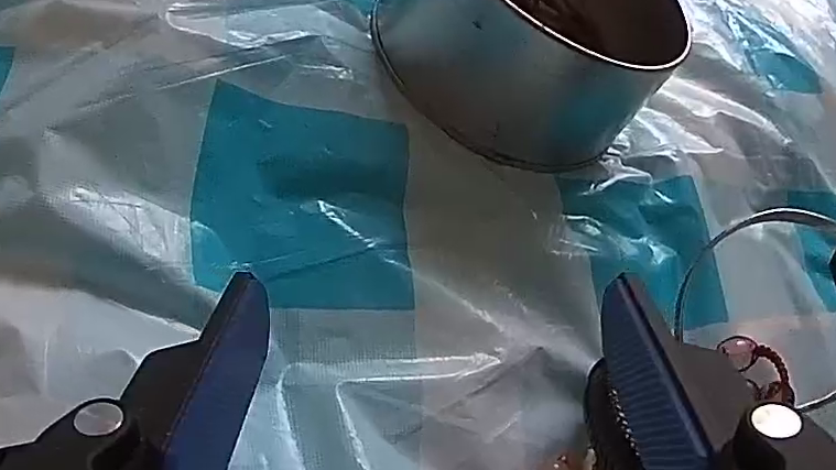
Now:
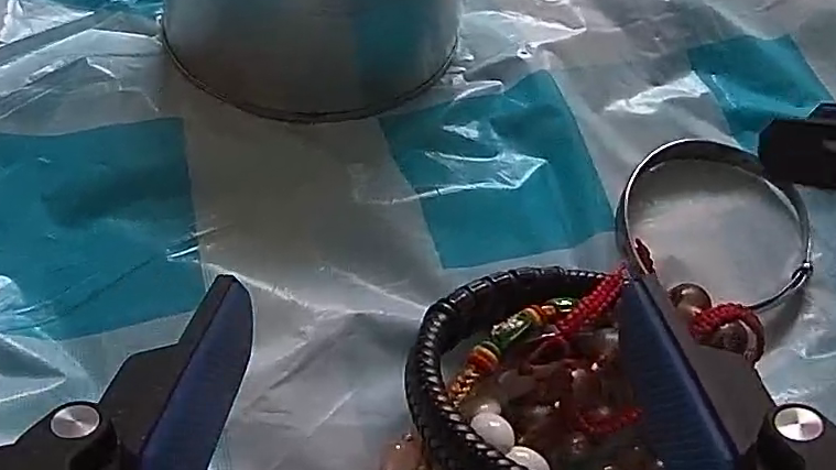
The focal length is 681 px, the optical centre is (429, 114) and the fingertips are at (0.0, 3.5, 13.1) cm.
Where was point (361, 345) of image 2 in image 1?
[535, 373]
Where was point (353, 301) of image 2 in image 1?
[532, 333]
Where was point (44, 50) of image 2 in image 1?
[272, 12]
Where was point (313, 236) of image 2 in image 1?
[502, 268]
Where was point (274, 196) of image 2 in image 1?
[472, 222]
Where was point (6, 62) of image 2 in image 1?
[237, 11]
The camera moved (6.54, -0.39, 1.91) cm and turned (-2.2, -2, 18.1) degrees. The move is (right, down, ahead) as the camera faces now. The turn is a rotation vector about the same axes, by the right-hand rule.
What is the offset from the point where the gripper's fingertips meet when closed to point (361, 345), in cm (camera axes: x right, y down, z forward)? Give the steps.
In image 1: (535, 373)
Lens distortion: significant, but it mostly cancels in the depth
Without the rotation = (535, 373) rotated by (2.2, 2, -18.1) degrees = (629, 297)
Disparity in x = 629 - 361 = 268 px
Pixels from centre = 629 - 429 = 200 px
Depth = (focal length × move right - pixels from centre × move ahead) / disparity = (681 × 6.54 - 200 × 1.91) / 268 = (4453.74 - 382) / 268 = 4071.74 / 268 = 15.2 cm
Right of the camera ≈ -1.6 cm
Down from the camera ≈ 5.4 cm
From the fingertips = (right, down, depth) - fingertips = (-1.6, 5.4, 15.2) - (0.0, 3.5, 13.1) = (-1.6, 1.9, 2.1) cm
If I closed now, would that point be between the fingertips? no
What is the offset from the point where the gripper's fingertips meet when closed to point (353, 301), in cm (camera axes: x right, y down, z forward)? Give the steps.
In image 1: (532, 333)
Lens distortion: small
Without the rotation = (532, 333) rotated by (2.2, 2, -18.1) degrees = (614, 260)
Disparity in x = 614 - 353 = 261 px
Pixels from centre = 614 - 429 = 185 px
Depth = (focal length × move right - pixels from centre × move ahead) / disparity = (681 × 6.54 - 185 × 1.91) / 261 = (4453.74 - 353.35) / 261 = 4100.39 / 261 = 15.7 cm
Right of the camera = (x - centre x) × depth / focal length = (353 - 429) × 15.7 / 681 = -1.8 cm
Down from the camera = (y - centre y) × depth / focal length = (301 - 114) × 15.7 / 681 = 4.3 cm
From the fingertips = (right, down, depth) - fingertips = (-1.8, 4.3, 15.7) - (0.0, 3.5, 13.1) = (-1.8, 0.8, 2.6) cm
If I closed now, would that point be between the fingertips? no
